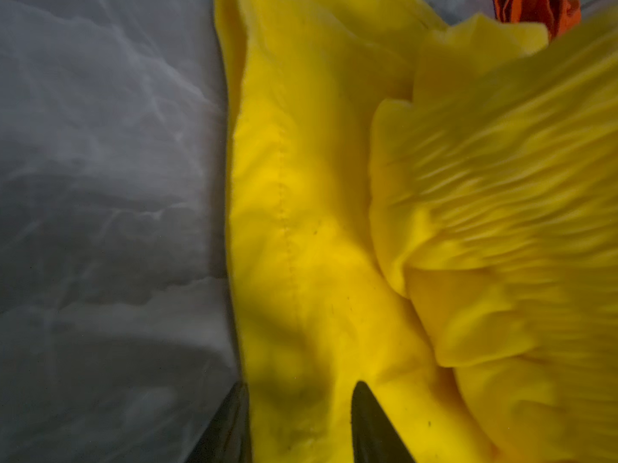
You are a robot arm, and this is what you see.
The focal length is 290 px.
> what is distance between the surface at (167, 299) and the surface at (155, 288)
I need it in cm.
0.5 cm.
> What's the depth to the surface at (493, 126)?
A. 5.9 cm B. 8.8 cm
B
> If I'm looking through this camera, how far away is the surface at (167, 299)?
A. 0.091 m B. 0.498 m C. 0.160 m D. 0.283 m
A
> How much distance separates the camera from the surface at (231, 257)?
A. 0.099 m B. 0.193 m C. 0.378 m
A
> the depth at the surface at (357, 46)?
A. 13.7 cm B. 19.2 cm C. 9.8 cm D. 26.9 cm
A
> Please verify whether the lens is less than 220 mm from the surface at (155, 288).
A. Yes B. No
A
